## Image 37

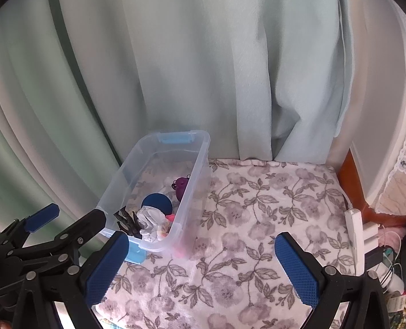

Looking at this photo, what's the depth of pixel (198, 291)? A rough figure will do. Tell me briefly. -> It's about 12 in away.
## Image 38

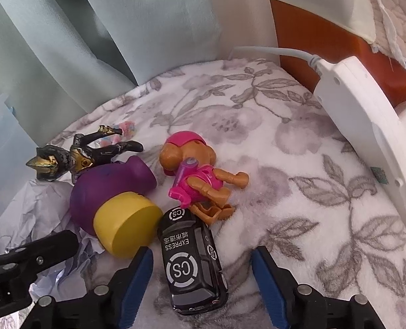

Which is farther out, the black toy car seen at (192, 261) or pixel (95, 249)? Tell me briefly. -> Looks like pixel (95, 249).
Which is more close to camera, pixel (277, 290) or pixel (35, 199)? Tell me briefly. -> Pixel (277, 290) is closer to the camera.
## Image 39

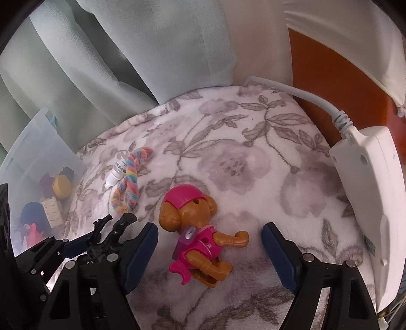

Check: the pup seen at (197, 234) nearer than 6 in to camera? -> Yes
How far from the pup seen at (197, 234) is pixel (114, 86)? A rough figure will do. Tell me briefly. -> It's about 9 in.
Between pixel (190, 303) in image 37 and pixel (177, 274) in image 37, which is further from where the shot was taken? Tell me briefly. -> The farther one is pixel (177, 274) in image 37.
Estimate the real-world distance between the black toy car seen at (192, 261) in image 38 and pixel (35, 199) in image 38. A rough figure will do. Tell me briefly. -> About 4 in apart.
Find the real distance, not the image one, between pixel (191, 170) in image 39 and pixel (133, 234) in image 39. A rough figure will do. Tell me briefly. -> I get 4 in.
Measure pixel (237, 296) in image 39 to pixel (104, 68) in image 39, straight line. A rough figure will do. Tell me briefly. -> 11 in
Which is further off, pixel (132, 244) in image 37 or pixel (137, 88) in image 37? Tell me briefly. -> Pixel (137, 88) in image 37 is further away.
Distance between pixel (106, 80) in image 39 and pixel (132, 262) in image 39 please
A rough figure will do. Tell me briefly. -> They're about 9 in apart.
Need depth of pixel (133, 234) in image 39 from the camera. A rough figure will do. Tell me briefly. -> The depth is 6 in.
